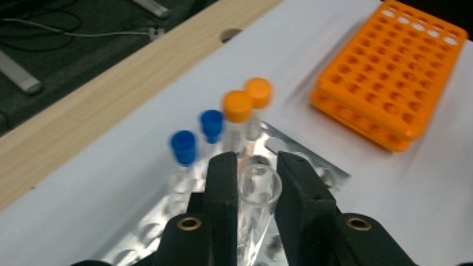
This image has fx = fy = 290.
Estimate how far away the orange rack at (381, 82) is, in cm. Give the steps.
Actual span ~ 12.0 cm
Edge pixels: (343, 48), (438, 95)
Span in pixels = sqrt((438 - 343)**2 + (95 - 48)**2) = 106 px
Distance = focal length * actual span / span in pixels = 290 * 12.0 / 106 = 32.8 cm
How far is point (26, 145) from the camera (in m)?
0.333
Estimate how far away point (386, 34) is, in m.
0.389
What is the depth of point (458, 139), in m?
0.365
